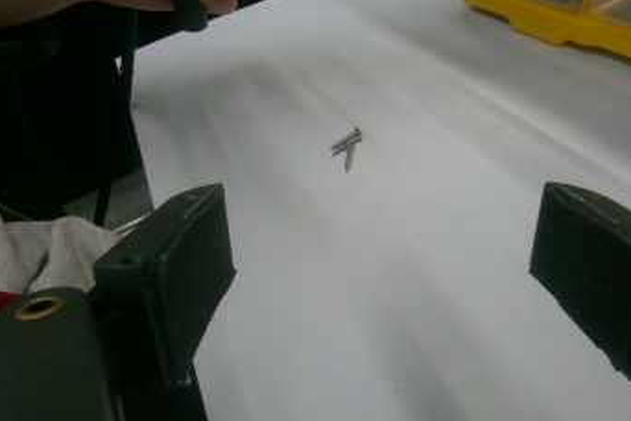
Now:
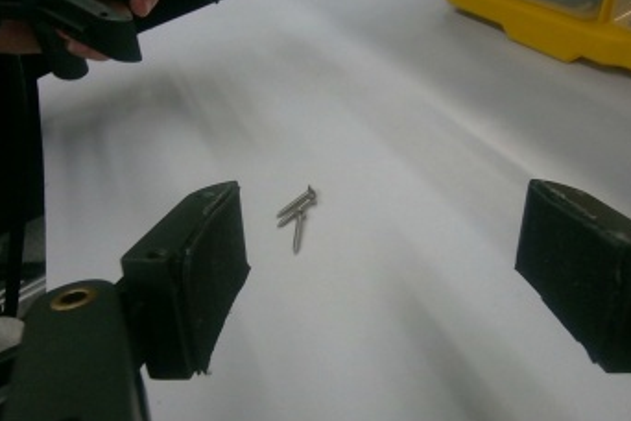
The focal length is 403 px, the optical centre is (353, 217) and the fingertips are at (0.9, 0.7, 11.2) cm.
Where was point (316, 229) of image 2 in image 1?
[362, 157]
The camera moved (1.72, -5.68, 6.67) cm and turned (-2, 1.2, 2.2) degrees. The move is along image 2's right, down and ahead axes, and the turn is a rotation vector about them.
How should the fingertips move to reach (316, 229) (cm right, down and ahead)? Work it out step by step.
Match in image 1: (362, 157)
Lens distortion: small
Without the rotation = (362, 157) rotated by (2, -1.2, -2.2) degrees = (351, 142)
Disparity in y = 142 - 229 = -87 px
Pixels from centre = 142 - 217 = -75 px
Depth = (focal length · move down - pixels from centre · move ahead) / disparity = (403 · (-5.68) - (-75) · 6.67) / (-87) = (-2289.04 - (-500.25)) / (-87) = -1788.79 / (-87) = 20.6 cm
Right of the camera = (x - centre x) · depth / focal length = (316 - 353) · 20.6 / 403 = -1.9 cm
Down from the camera = (y - centre y) · depth / focal length = (229 - 217) · 20.6 / 403 = 0.6 cm
From the fingertips = (right, down, depth) - fingertips = (-1.9, 0.6, 20.6) - (0.9, 0.7, 11.2) = (-2.8, -0.1, 9.4) cm
If I closed now, would that point be between the fingertips? no
